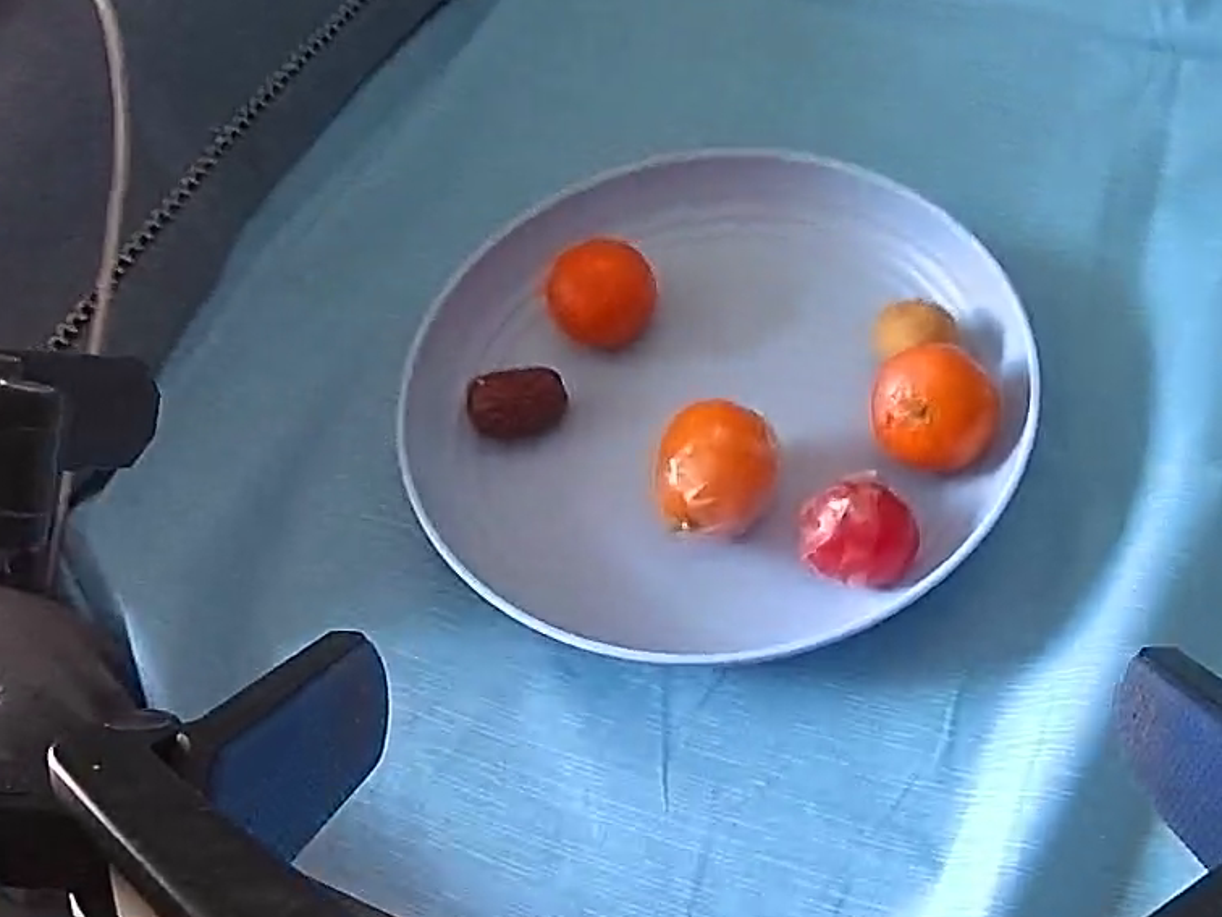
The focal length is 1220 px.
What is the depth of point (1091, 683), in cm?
30.7
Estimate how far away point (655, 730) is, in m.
0.319
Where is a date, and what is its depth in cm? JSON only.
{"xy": [516, 403], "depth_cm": 37.1}
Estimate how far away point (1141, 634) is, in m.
0.313
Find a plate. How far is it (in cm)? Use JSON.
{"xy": [524, 565], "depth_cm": 34.6}
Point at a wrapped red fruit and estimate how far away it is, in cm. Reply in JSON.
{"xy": [859, 532], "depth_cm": 32.2}
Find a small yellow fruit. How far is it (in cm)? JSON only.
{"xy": [912, 325], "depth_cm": 37.0}
